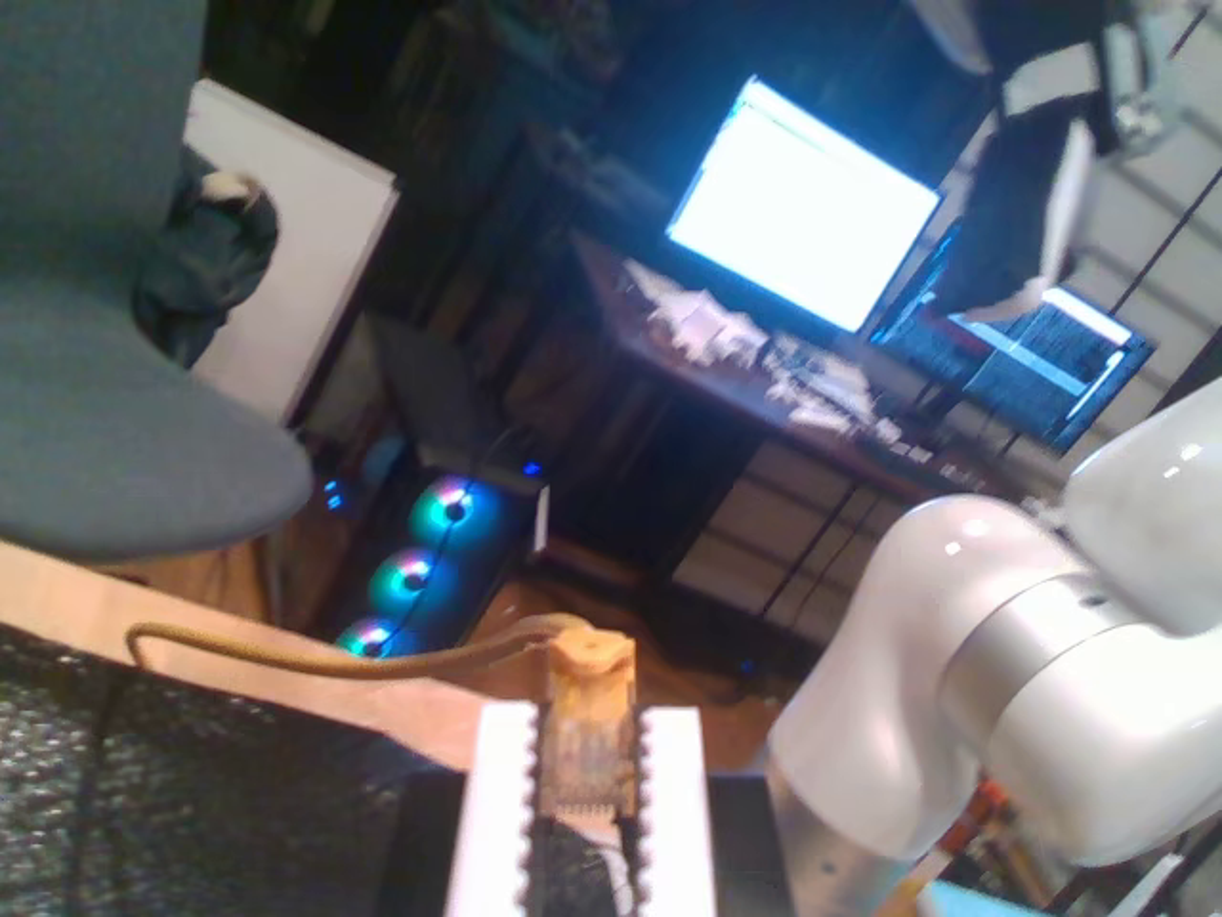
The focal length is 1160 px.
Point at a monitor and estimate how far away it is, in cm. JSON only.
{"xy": [791, 209], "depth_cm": 213.8}
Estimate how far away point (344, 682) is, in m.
0.738
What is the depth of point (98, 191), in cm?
140.8
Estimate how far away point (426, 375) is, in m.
2.055
